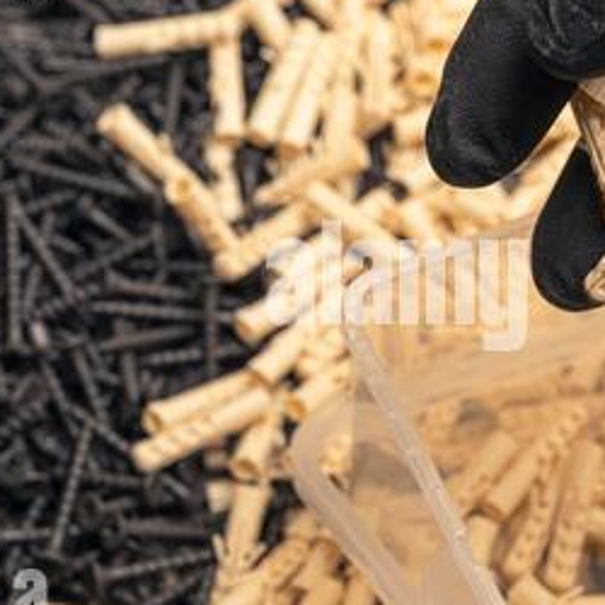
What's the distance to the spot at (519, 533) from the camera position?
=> The camera is 62.2 cm from the spot at (519, 533).
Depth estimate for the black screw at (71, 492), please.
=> Maybe 63.8 cm.
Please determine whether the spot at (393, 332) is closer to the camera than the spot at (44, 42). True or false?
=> True.
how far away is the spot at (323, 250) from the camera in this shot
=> 66.9 cm, roughly.
